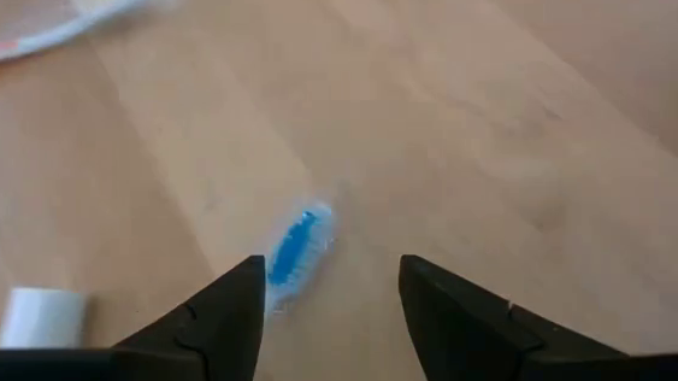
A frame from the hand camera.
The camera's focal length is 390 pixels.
**Question:** How far apart are the fingertips and the blue-headed toothbrush located at (293, 247)? Answer in centimeters.
**Answer:** 2.0

